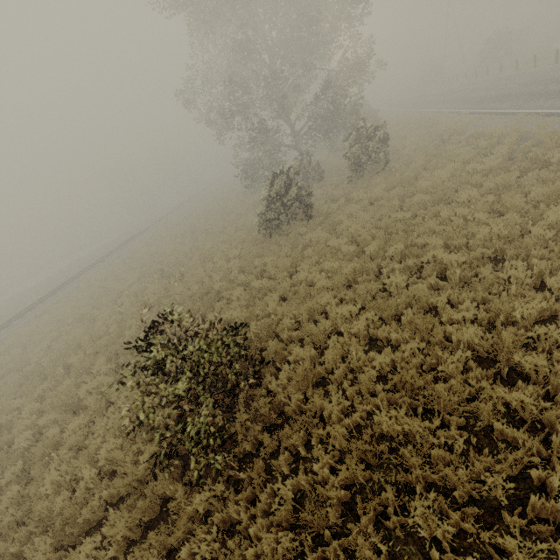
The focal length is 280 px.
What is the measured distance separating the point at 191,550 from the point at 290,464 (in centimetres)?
186

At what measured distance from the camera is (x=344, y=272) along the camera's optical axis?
8.59m

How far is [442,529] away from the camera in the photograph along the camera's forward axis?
3.41 m

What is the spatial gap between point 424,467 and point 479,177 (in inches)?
435

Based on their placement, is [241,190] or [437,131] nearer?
[437,131]

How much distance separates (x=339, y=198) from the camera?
14.8 meters

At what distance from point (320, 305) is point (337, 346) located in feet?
5.91

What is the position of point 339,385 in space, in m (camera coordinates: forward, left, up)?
(5.96, -1.26, -2.25)

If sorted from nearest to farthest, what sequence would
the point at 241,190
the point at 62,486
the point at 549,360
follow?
the point at 549,360, the point at 62,486, the point at 241,190

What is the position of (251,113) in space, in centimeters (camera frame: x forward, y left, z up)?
(2153, 219, 1282)

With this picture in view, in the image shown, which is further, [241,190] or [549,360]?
[241,190]

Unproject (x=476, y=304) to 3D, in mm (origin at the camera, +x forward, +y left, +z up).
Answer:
(5883, -4127, -524)

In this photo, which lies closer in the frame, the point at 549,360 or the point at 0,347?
the point at 549,360

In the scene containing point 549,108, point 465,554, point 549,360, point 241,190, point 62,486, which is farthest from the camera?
point 241,190

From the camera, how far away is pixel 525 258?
21.5 feet

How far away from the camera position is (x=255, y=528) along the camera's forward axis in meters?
4.04

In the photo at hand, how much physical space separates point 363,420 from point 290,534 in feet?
6.86

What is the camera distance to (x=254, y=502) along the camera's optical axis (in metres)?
4.73
